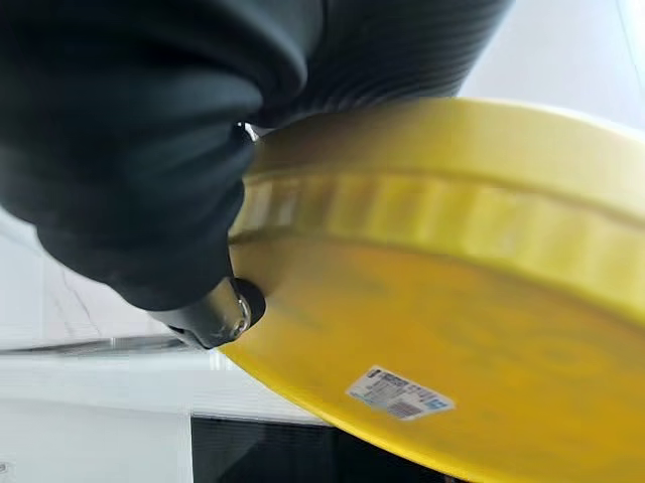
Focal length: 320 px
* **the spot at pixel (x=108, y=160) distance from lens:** 45 mm.
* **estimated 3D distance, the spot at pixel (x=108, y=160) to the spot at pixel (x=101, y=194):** 6 mm.
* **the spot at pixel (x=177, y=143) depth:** 49 mm.
